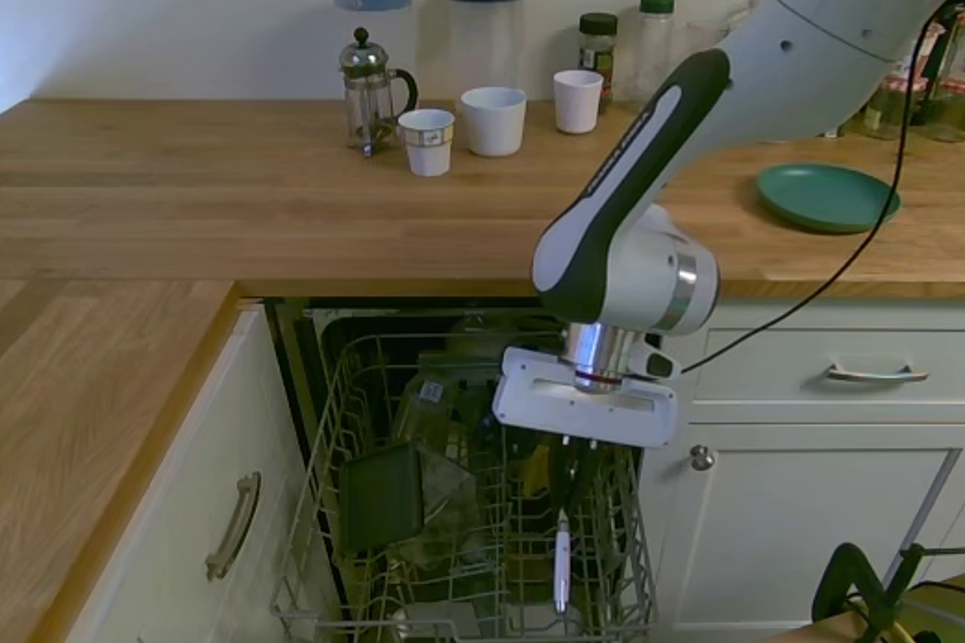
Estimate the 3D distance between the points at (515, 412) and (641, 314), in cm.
18.7
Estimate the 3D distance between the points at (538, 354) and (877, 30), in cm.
41.8
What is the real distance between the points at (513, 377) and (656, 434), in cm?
17.3
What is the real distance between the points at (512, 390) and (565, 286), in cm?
17.4
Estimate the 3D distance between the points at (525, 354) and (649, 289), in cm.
17.6
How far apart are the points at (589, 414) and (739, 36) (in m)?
0.392
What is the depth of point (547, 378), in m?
0.775
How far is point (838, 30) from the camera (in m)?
0.518
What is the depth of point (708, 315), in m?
0.680
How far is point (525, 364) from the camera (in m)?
0.766
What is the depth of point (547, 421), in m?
0.779
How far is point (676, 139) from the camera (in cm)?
56.1
